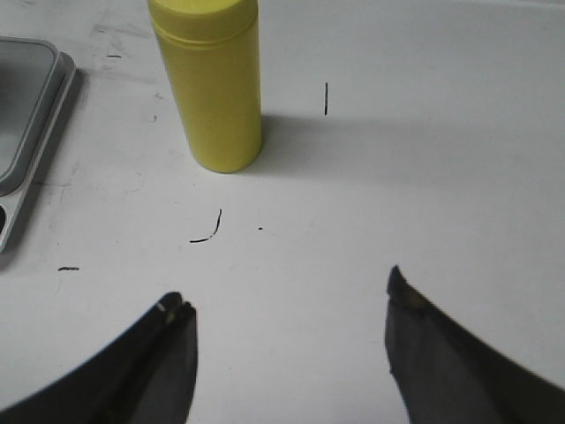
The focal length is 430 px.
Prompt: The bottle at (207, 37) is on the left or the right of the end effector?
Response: Left.

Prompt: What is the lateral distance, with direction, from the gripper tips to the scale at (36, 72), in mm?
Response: Left: 207mm.

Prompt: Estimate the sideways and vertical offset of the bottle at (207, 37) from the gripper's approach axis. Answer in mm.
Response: Left: 44mm, then up: 71mm.

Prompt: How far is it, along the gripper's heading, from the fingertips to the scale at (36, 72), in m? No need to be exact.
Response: 0.28m.

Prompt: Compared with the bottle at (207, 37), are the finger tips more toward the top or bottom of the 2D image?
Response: Bottom.

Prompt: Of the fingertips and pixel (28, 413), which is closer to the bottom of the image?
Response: Pixel (28, 413).

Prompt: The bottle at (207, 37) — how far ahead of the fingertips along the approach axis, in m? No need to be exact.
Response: 0.16m.

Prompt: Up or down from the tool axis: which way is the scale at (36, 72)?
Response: Up.

